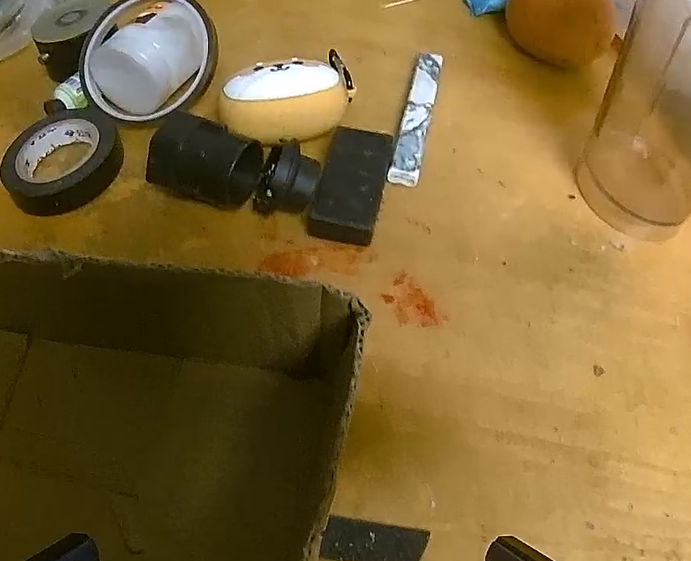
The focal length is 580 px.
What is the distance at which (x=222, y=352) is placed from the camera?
0.795 ft

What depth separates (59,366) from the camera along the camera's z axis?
0.815ft

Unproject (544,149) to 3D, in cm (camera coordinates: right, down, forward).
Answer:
(12.0, -8.3, 34.3)

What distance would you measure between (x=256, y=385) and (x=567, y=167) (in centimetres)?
22.5

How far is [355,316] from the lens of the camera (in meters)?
0.19

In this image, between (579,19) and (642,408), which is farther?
(579,19)

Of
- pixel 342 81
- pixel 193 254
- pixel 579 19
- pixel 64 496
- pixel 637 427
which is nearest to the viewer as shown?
pixel 64 496

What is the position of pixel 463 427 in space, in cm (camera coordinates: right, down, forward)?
(5.1, 6.1, 24.6)

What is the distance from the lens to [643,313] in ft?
0.93

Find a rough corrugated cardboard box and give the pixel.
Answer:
(341, 400)

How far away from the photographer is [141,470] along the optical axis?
0.23 meters

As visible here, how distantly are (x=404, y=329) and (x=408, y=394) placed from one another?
3.2 cm

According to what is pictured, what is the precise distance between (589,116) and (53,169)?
0.34m

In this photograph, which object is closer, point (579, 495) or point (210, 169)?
point (579, 495)

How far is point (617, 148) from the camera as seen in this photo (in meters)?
0.28

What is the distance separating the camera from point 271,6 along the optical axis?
0.42m

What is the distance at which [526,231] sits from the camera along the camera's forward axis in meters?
0.31

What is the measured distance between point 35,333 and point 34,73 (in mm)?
241
